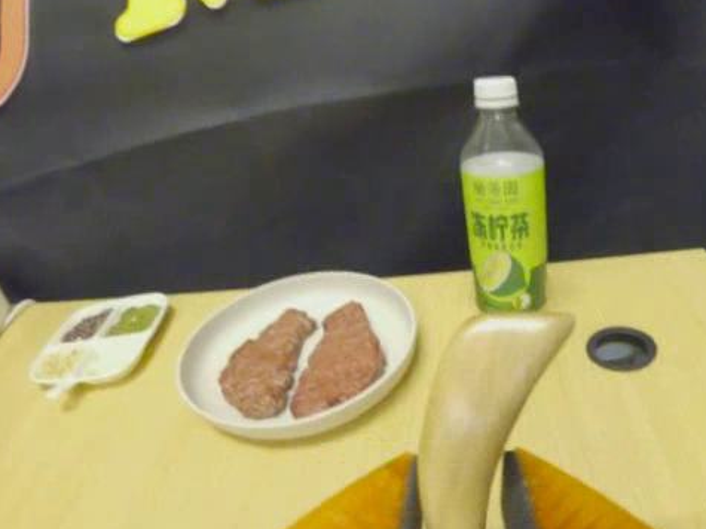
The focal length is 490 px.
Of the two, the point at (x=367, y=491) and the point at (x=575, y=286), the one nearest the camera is the point at (x=367, y=491).
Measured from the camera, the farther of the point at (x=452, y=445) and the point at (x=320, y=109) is the point at (x=320, y=109).
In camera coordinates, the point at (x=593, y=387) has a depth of 30.0 centimeters.
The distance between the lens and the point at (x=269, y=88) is 58.3 centimeters.
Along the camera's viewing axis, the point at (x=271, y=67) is 57.1 centimeters out.
